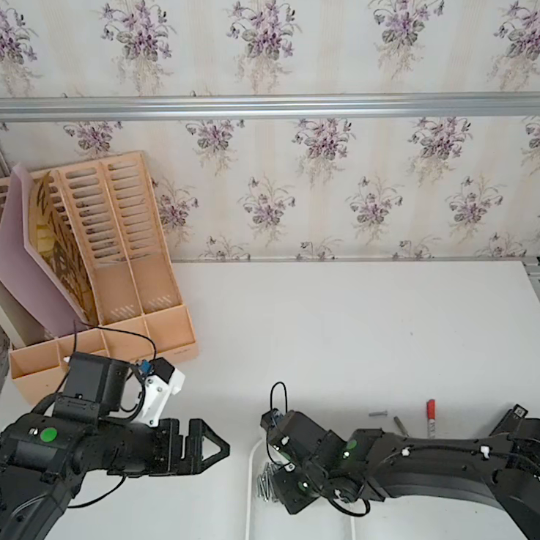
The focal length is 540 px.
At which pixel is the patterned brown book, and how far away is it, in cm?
(54, 240), 99.4 cm
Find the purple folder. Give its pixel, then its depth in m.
(15, 262), 0.860 m
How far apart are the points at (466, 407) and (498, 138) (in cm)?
52.8
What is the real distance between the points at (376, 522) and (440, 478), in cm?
35.3
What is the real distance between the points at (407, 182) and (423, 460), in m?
0.715
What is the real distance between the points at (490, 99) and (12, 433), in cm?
92.4
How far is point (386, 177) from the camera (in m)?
1.121
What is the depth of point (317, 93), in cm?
97.9
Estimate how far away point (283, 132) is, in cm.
104.4
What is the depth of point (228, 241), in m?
1.230
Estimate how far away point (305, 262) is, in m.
1.259
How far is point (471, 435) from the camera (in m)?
0.955
